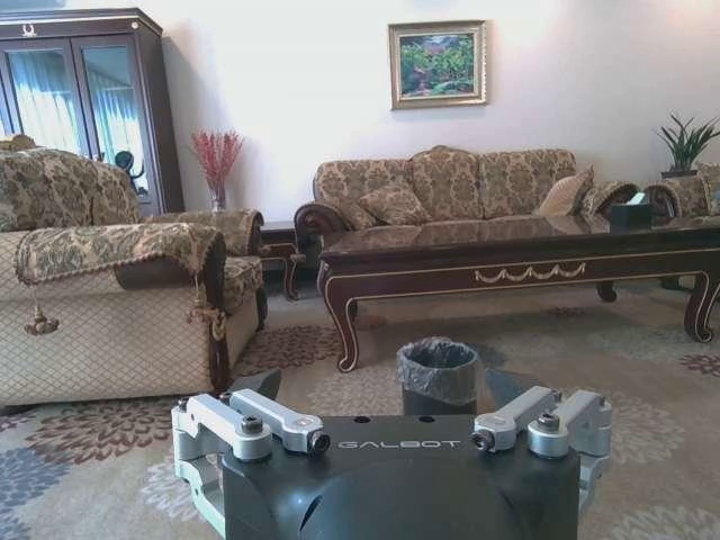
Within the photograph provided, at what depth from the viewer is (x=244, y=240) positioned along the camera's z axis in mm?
2254

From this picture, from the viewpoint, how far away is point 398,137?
3675mm

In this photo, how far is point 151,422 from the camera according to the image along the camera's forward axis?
1.524 m

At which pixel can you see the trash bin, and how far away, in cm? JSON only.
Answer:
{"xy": [440, 376], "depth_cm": 116.0}

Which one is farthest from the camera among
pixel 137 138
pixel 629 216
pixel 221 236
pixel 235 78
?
pixel 235 78

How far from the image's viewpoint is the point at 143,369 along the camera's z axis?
1.574m

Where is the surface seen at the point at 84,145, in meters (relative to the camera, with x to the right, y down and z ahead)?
(-2.034, -0.959, 3.223)

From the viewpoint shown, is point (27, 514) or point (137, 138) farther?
point (137, 138)

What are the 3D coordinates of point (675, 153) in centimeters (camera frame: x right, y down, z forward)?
(251.6, -99.0, 354.1)

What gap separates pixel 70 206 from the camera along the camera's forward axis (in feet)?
5.687

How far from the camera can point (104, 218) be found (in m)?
1.893

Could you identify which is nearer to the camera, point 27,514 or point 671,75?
point 27,514

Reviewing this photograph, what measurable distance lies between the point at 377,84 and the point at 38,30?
2.416 m

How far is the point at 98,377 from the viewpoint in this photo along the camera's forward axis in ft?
5.160

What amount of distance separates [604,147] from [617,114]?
11.16 inches

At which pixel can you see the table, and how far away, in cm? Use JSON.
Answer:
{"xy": [518, 253], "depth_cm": 176.8}

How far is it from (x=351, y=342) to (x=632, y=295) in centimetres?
187.3

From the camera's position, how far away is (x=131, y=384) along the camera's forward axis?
158.2cm

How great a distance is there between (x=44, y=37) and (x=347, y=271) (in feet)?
9.809
